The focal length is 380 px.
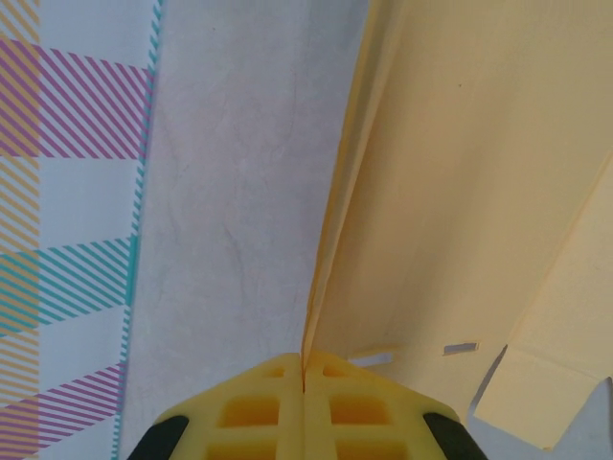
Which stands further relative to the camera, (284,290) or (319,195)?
(284,290)

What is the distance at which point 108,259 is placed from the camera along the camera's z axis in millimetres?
403

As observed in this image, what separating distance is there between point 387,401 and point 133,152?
375 millimetres

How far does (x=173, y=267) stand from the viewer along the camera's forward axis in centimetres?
34.9

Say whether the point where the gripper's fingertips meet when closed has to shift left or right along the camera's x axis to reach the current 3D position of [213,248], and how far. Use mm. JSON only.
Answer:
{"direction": "left", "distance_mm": 73}

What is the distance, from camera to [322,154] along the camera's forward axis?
232mm

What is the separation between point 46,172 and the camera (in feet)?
1.063

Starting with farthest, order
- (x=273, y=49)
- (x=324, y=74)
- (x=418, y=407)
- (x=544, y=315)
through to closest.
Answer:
(x=273, y=49), (x=324, y=74), (x=544, y=315), (x=418, y=407)

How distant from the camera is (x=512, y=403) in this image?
17.9 cm

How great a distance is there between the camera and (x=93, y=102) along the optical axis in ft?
1.079

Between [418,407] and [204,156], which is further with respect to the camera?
[204,156]

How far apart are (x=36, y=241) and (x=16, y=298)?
60 millimetres

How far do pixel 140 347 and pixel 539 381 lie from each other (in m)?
0.376

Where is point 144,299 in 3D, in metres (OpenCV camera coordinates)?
(-0.163, 0.071, 0.389)

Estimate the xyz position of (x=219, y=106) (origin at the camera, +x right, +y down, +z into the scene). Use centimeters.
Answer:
(-6.1, -9.4, 28.3)

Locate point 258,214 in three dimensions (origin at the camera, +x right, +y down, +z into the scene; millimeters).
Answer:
(-31, -12, 272)

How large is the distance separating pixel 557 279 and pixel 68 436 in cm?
54.7

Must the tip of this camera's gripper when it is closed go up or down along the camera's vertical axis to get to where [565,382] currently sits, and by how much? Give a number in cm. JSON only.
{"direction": "down", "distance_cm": 3.3}

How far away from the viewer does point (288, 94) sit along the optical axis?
241 mm

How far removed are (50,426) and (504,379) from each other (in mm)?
489

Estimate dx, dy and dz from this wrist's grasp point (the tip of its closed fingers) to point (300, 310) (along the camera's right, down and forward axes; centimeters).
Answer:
(-0.1, 1.9, 16.6)

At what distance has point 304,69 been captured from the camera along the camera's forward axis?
0.760 feet

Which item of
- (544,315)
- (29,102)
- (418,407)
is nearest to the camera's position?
(418,407)

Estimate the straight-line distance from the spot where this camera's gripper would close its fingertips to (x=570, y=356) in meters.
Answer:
0.140

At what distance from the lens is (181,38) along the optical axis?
0.987 feet

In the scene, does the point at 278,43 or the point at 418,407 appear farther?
the point at 278,43

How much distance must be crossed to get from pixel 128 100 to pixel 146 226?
120mm
